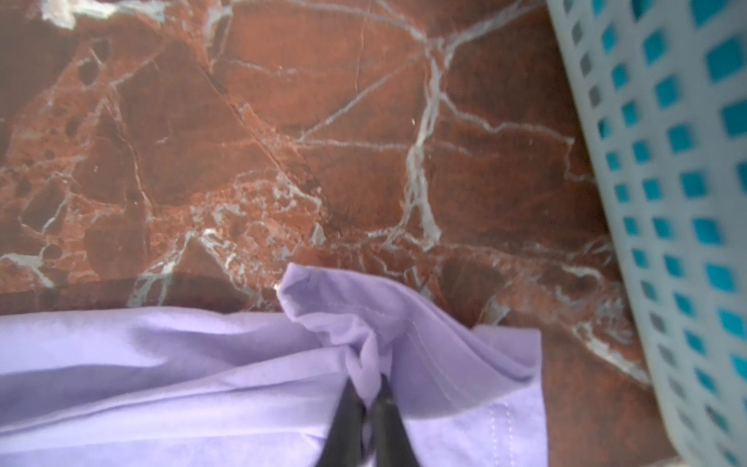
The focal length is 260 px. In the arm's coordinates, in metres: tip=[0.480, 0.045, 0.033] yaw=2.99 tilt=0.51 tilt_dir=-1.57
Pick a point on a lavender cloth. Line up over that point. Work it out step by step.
Lavender cloth: pixel (159, 386)
Where the gripper would land: (361, 385)
Offset right in the image ≈ -0.089 m
Offset up in the image ≈ -0.011 m
Image right, in the arm's axes = (cos(yaw), sin(yaw)) = (cos(2.99), sin(2.99)) = (-0.989, 0.151)
Image up, in the arm's axes = (-sin(yaw), cos(yaw)) = (-0.151, -0.989)
Move = offset right × image right + offset up × image up = -0.089 × (-0.989, 0.151) + (-0.011) × (-0.151, -0.989) = (0.090, -0.003) m
Goal = tip + move = (0.480, 0.045) + (0.090, -0.003) = (0.570, 0.042) m
Length of the move = √(0.090² + (-0.003)²) = 0.090 m
Lined up before moving (within 0.02 m)? 0.090 ≥ 0.02, so no
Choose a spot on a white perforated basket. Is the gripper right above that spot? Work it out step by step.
White perforated basket: pixel (654, 57)
Where the gripper would land: (361, 385)
Offset right in the image ≈ 0.073 m
Offset up in the image ≈ 0.088 m
Image right, in the arm's axes = (cos(yaw), sin(yaw)) = (cos(2.99), sin(2.99)) = (-0.989, 0.151)
Image up, in the arm's axes = (-sin(yaw), cos(yaw)) = (-0.151, -0.989)
Move = offset right × image right + offset up × image up = 0.073 × (-0.989, 0.151) + 0.088 × (-0.151, -0.989) = (-0.085, -0.076) m
Goal = tip + move = (0.480, 0.045) + (-0.085, -0.076) = (0.395, -0.031) m
Length of the move = √((-0.085)² + (-0.076)²) = 0.114 m
Lined up (within 0.02 m)? 0.114 ≥ 0.02, so no
